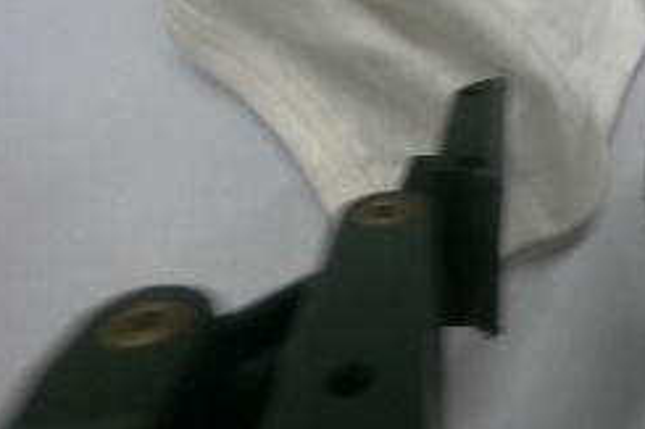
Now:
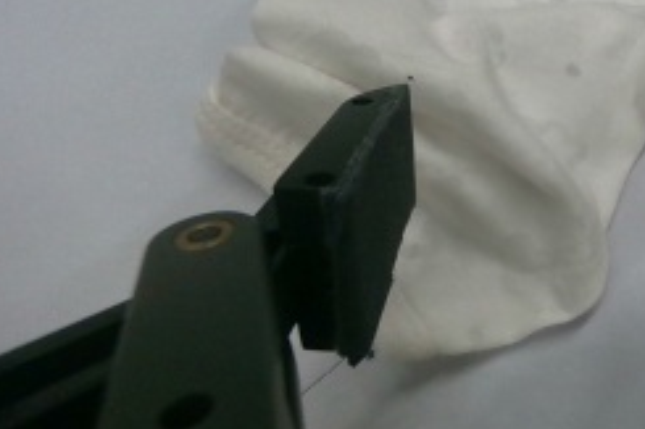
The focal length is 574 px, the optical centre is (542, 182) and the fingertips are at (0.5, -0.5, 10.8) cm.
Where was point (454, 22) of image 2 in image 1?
out of view
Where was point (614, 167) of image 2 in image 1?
[616, 62]
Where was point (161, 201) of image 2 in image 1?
[133, 107]
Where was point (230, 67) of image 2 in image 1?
out of view
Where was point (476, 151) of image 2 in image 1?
[454, 44]
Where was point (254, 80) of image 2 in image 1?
out of view
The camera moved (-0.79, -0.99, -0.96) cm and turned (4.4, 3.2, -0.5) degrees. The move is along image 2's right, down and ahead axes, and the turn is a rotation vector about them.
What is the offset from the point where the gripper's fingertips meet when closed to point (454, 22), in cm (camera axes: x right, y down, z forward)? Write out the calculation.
Match in image 1: out of view, so can't triangulate
Estimated depth: about 14.9 cm
Right of the camera = (x - centre x) * depth / focal length = (454 - 542) * 14.9 / 574 = -2.3 cm
Down from the camera = (y - centre y) * depth / focal length = (22 - 182) * 14.9 / 574 = -4.2 cm
From the fingertips = (right, down, depth) - fingertips = (-2.3, -4.2, 14.9) - (0.5, -0.5, 10.8) = (-2.8, -3.7, 4.1) cm
Between the fingers? no
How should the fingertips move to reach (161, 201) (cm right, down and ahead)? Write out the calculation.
Match in image 1: (133, 107)
Lens distortion: small
Without the rotation = (133, 107) rotated by (-4.4, -3.2, 0.5) degrees = (86, 145)
Disparity in x = 86 - 161 = -75 px
Pixels from centre = 86 - 542 = -456 px
Depth = (focal length * move right - pixels from centre * move ahead) / disparity = (574 * (-0.79) - (-456) * (-0.96)) / (-75) = (-453.46 - 437.76) / (-75) = -891.22 / (-75) = 11.9 cm
Right of the camera = (x - centre x) * depth / focal length = (161 - 542) * 11.9 / 574 = -7.9 cm
Down from the camera = (y - centre y) * depth / focal length = (201 - 182) * 11.9 / 574 = 0.4 cm
From the fingertips = (right, down, depth) - fingertips = (-7.9, 0.4, 11.9) - (0.5, -0.5, 10.8) = (-8.4, 0.9, 1.1) cm
Between the fingers? no
